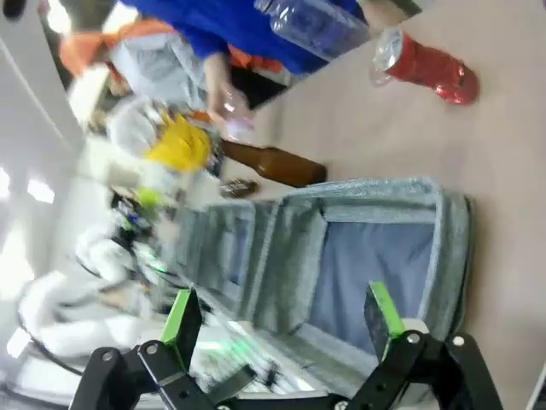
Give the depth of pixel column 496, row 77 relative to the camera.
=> Looks like 262 millimeters.
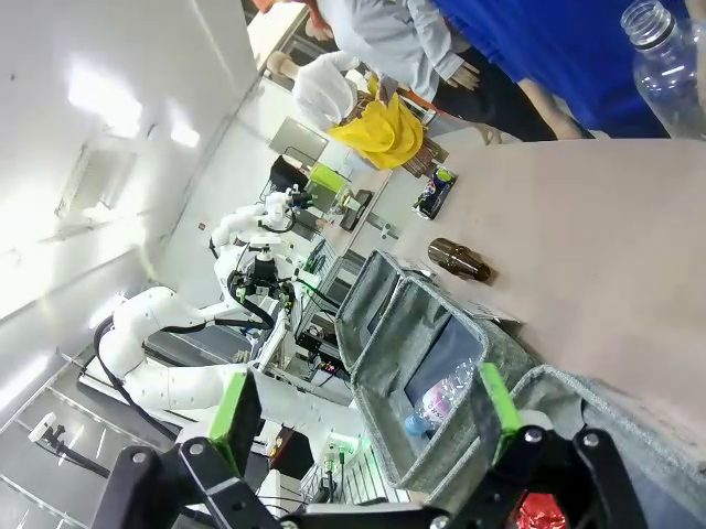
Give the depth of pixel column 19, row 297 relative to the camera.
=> Looks like 2223 millimeters.
